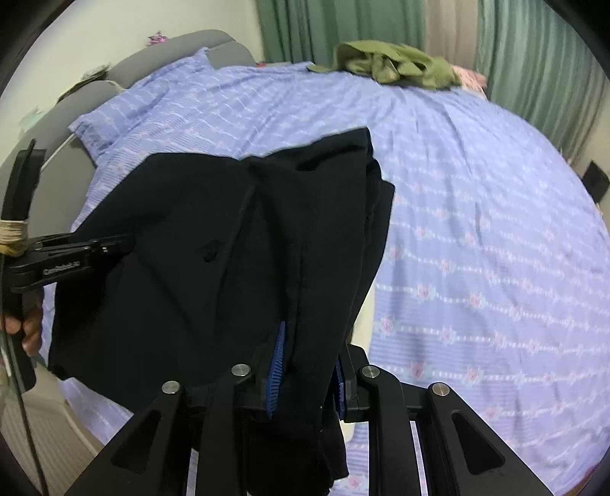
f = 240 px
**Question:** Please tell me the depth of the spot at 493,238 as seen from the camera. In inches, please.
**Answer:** 11.9

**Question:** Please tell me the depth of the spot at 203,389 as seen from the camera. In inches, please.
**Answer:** 2.7

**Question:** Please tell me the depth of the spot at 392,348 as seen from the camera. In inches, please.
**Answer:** 10.0

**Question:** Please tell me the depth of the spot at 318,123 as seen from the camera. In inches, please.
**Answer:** 20.2

